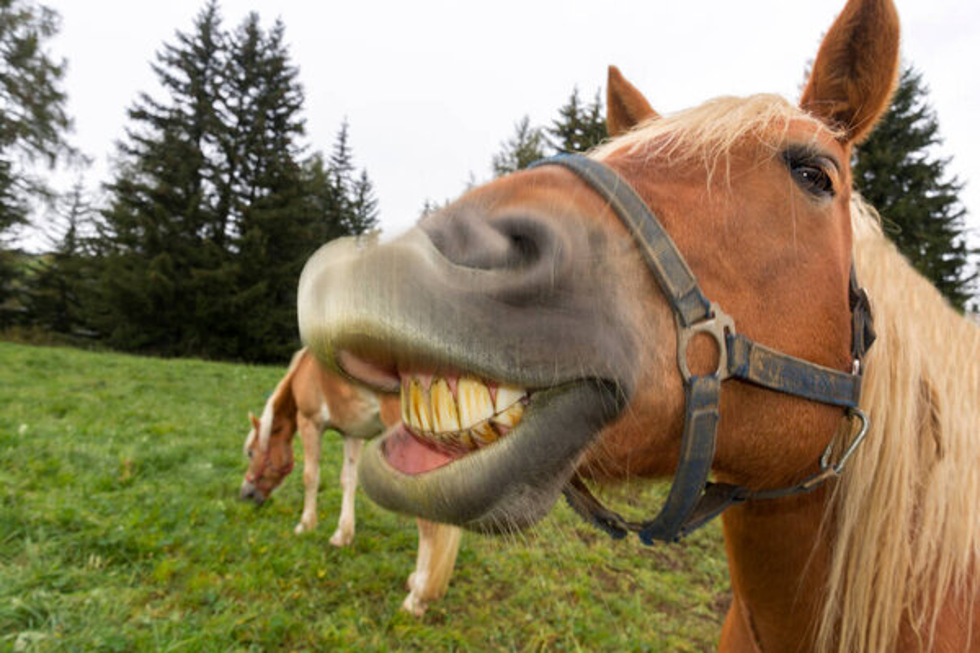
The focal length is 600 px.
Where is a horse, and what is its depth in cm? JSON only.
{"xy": [355, 425], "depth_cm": 338.2}
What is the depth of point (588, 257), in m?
0.870
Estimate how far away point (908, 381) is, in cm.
111.4
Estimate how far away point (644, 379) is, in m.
0.888
